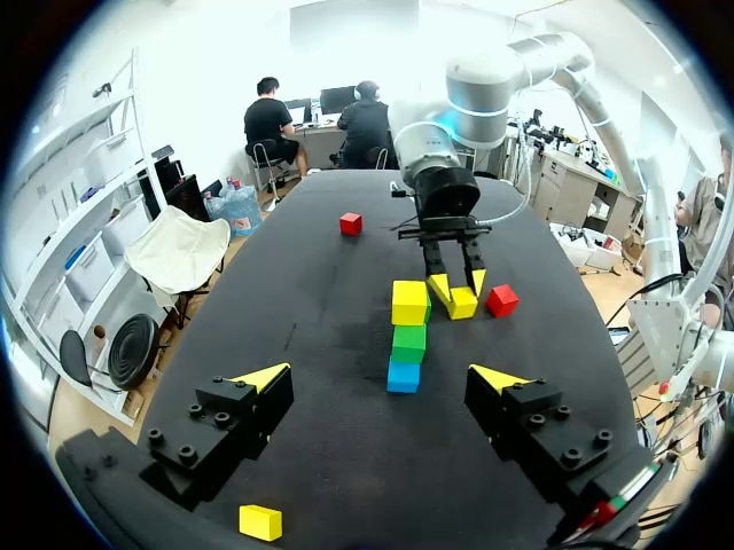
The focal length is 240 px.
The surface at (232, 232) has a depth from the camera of 1.807 m.
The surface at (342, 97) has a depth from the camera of 2.218 m.
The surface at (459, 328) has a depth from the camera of 0.293 m.
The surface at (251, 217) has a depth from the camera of 1.807 m.
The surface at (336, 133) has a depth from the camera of 2.267 m.
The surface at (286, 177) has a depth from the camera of 2.669 m.
